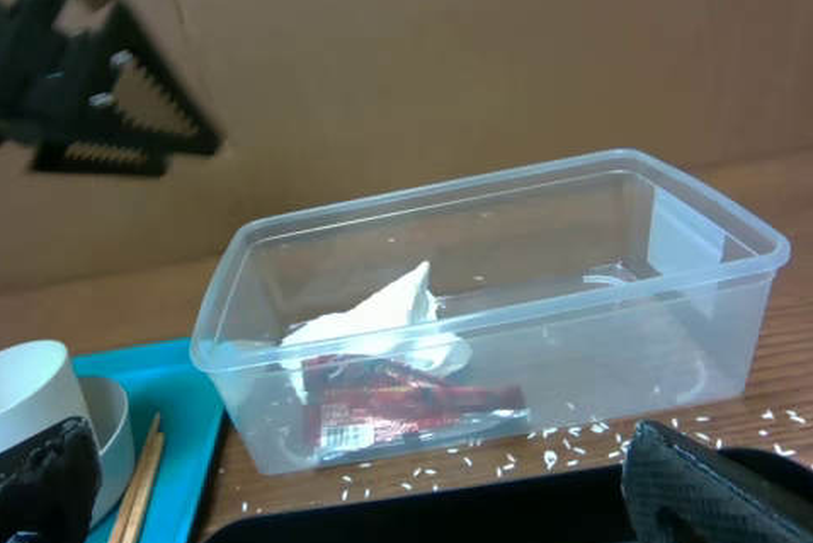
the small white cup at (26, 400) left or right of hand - Left.
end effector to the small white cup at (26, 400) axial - 16 cm.
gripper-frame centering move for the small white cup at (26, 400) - 18 cm left, then 13 cm down.
